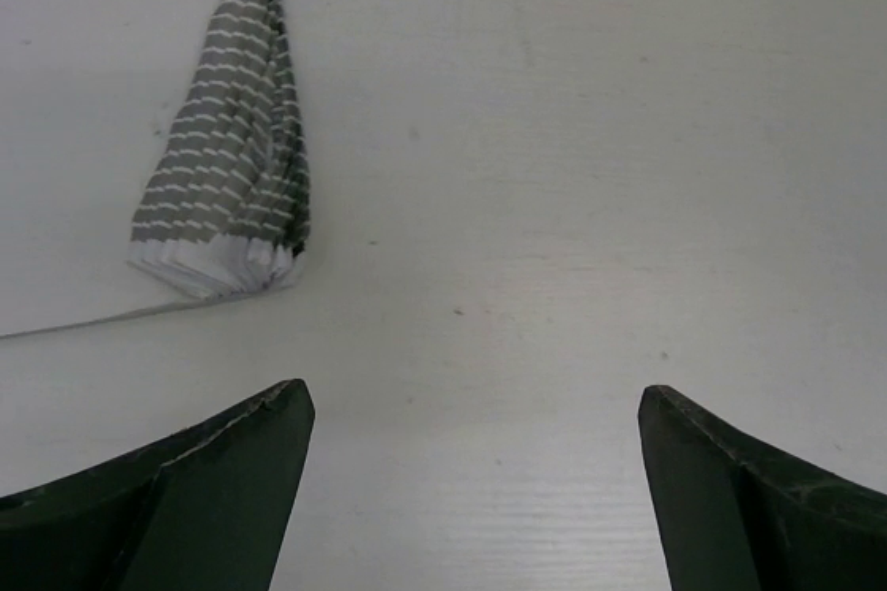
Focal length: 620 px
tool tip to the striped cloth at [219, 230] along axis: 9.9 centimetres
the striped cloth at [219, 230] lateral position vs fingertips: 10.2 centimetres left
